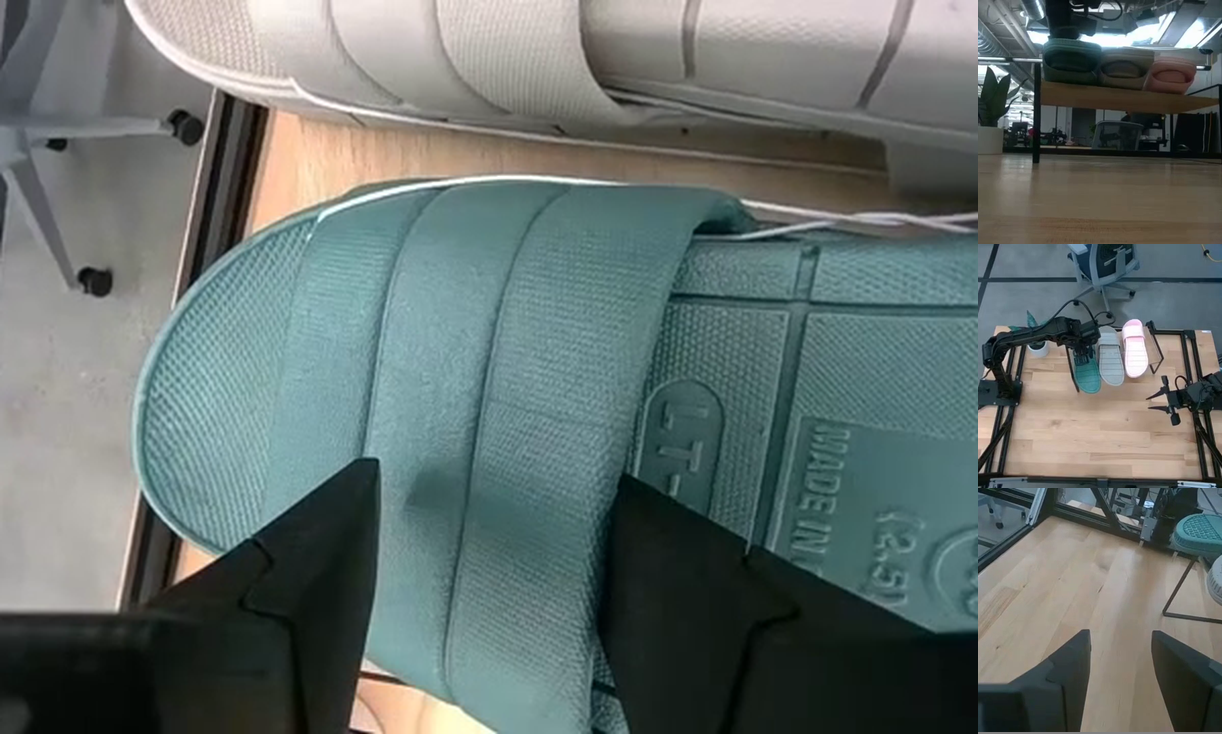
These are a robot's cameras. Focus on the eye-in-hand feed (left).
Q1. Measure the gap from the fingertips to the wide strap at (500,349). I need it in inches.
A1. The wide strap at (500,349) is located 1.0 inches from the end effector's fingertips.

